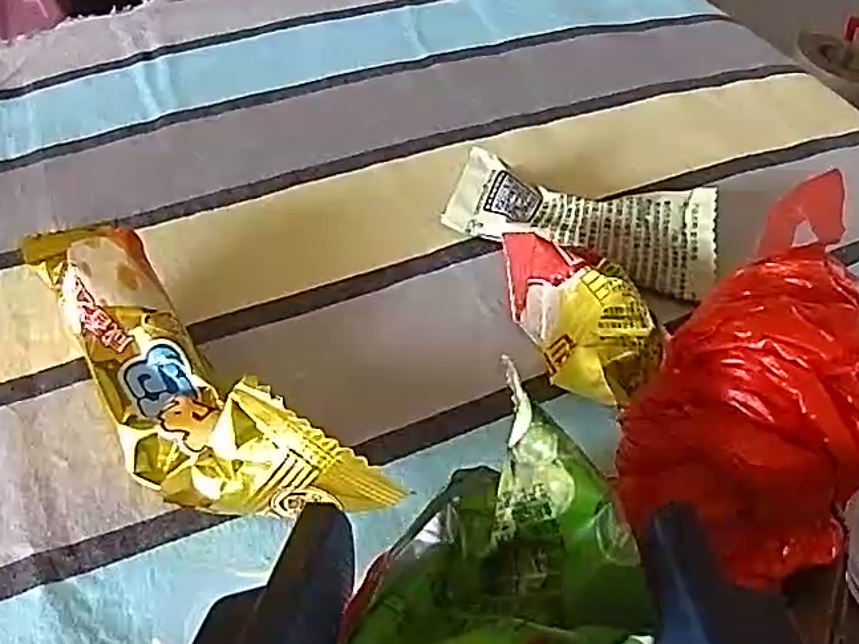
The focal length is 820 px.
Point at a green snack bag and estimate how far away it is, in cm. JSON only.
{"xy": [507, 607], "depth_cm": 10.8}
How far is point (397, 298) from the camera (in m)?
0.22
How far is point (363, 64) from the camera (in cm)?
29.9
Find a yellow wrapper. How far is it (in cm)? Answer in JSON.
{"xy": [595, 331], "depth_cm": 18.5}
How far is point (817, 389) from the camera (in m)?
0.13
